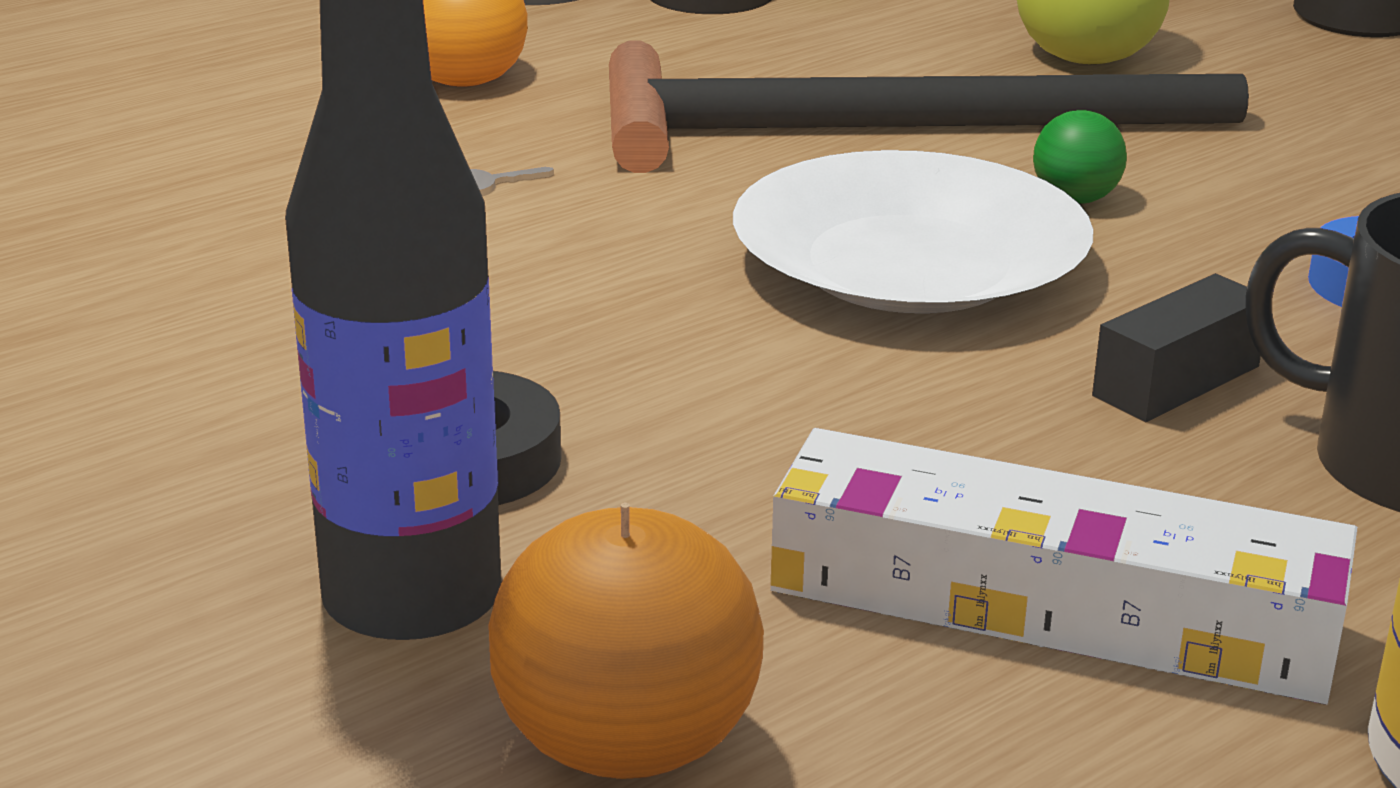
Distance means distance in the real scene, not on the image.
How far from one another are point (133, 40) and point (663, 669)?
0.70 meters

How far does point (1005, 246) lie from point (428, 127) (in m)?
0.38

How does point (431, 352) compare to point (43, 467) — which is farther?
point (43, 467)

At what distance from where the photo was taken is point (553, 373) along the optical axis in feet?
2.73

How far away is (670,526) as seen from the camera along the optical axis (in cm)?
60.6

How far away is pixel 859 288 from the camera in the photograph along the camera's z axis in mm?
892

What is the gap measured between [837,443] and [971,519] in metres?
0.06

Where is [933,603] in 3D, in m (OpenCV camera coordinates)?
(0.076, 0.068, 0.684)

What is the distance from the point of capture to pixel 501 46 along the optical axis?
42.26 inches

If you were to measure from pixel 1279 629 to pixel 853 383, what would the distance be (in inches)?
9.06

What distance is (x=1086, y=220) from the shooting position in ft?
3.00

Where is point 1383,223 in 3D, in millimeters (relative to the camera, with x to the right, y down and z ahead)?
(249, -62, 767)

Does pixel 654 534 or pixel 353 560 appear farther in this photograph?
pixel 353 560

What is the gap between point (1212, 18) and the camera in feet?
3.96

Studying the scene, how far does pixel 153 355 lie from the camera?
843 millimetres

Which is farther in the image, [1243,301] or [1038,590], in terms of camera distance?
[1243,301]

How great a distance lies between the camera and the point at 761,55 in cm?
114.6

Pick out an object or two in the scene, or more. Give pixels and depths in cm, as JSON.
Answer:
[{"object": "ball", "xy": [1081, 155], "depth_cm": 95.2}, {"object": "hammer", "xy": [892, 101], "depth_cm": 104.1}]
